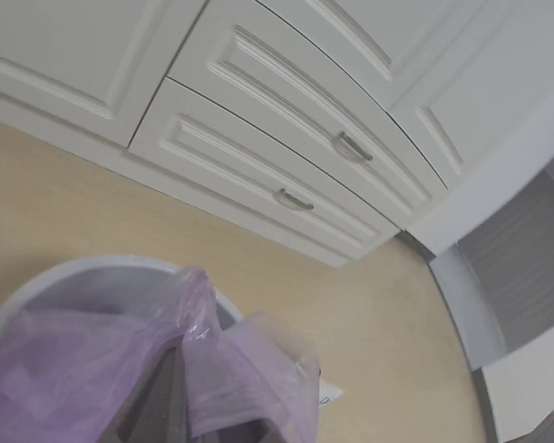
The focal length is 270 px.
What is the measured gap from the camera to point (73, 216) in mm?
392

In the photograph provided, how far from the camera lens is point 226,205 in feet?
2.162

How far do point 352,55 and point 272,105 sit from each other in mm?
169

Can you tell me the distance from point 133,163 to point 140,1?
0.327m

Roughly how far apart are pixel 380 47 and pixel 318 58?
0.122 metres

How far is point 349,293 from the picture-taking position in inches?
38.31

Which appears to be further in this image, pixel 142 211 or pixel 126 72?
pixel 142 211

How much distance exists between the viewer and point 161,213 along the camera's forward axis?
0.558m

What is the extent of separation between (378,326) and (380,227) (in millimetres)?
409

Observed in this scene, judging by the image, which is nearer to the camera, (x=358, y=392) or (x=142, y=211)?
(x=142, y=211)

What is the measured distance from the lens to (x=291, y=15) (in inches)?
14.41

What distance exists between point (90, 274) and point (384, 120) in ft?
1.912

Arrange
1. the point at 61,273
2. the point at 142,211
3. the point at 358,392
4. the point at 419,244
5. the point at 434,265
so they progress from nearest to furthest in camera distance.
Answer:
the point at 61,273 < the point at 142,211 < the point at 358,392 < the point at 419,244 < the point at 434,265

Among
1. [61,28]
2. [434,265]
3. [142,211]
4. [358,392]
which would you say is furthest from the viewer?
[434,265]

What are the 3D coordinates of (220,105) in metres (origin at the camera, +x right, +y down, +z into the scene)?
(-0.095, -0.211, 0.455)

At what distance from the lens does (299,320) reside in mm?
688

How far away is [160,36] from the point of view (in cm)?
33.9

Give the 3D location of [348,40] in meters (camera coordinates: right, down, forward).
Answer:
(0.139, -0.299, 0.415)

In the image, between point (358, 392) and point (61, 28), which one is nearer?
point (61, 28)

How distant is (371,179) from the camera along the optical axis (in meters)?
0.671

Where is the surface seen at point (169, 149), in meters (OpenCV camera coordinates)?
(-0.210, -0.146, 0.499)

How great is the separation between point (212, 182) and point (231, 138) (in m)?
0.117

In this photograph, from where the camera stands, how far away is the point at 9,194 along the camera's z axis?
309 mm
